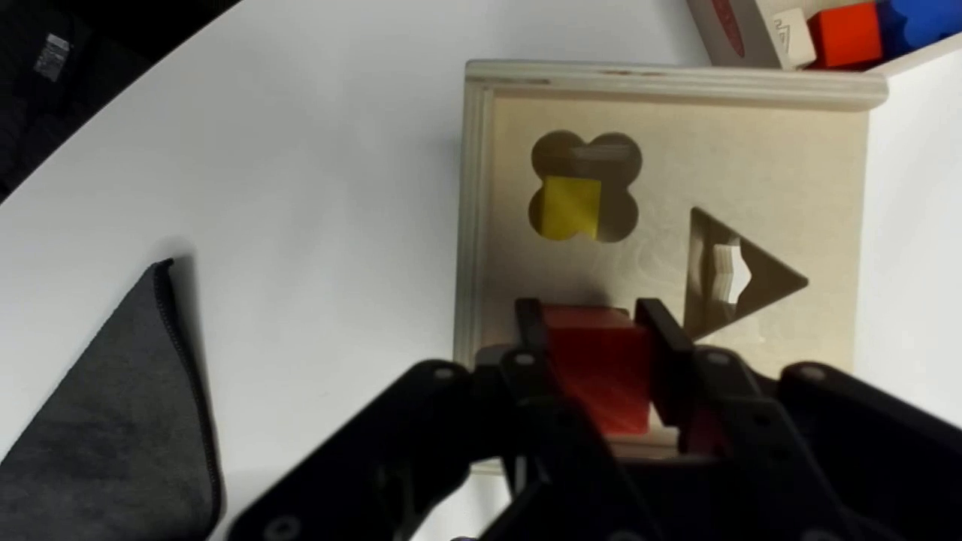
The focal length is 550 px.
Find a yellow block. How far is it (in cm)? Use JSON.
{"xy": [572, 204], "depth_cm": 18.8}
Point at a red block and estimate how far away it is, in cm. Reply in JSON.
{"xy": [606, 376], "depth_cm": 14.4}
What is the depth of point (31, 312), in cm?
33.0
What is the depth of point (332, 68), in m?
0.32
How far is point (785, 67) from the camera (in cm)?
25.6
